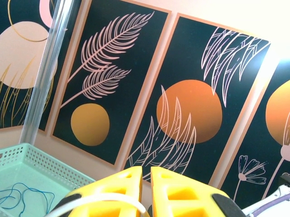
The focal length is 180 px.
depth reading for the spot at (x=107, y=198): 6.5 cm
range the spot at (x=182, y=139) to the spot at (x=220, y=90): 21.6 cm
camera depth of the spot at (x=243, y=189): 60.9 cm
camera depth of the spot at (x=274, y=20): 55.4 cm
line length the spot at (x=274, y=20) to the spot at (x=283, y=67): 14.7 cm
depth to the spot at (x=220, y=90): 60.7 cm
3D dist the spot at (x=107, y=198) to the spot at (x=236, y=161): 65.4 cm
